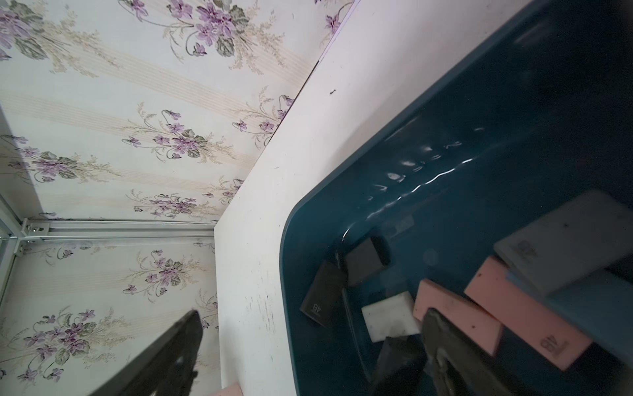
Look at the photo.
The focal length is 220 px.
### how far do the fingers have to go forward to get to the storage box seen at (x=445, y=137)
7.1 centimetres

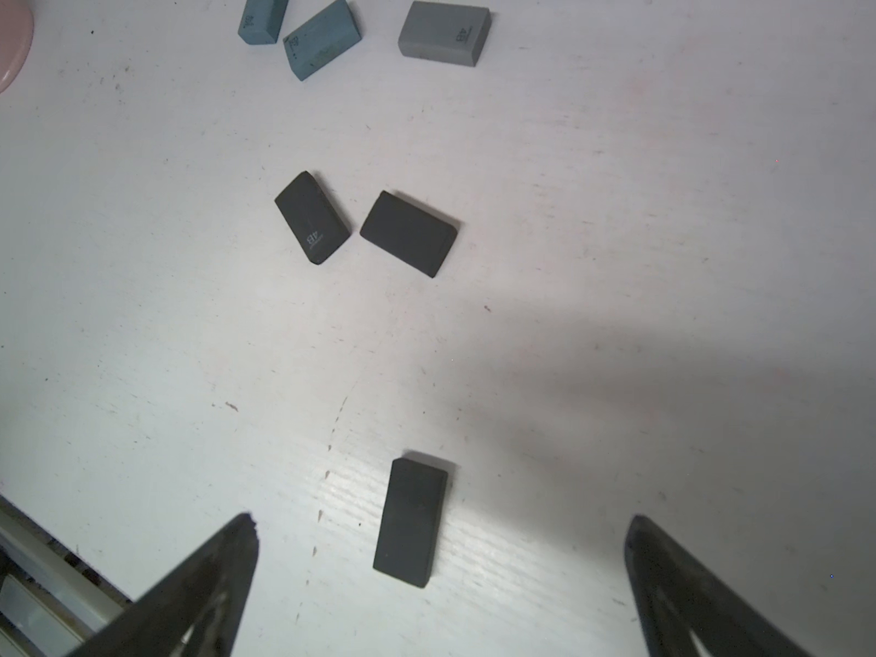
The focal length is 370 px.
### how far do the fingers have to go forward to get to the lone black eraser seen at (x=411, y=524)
4.5 centimetres

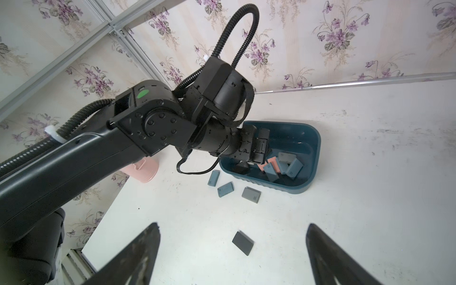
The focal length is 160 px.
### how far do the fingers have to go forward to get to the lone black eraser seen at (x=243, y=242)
16.7 centimetres

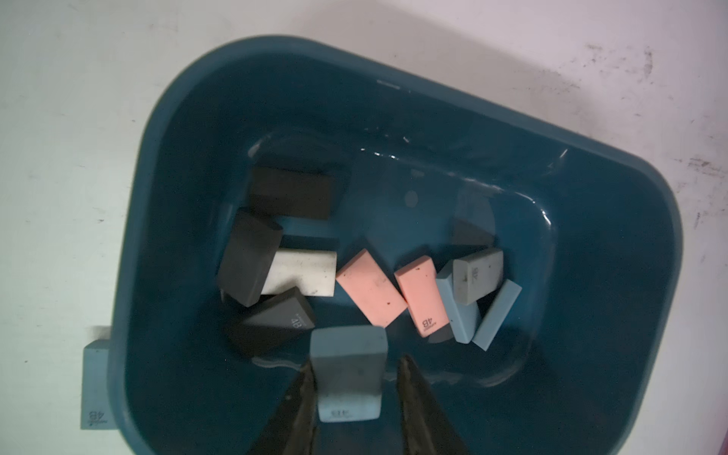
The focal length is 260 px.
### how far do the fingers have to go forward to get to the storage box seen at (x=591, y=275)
6.8 centimetres

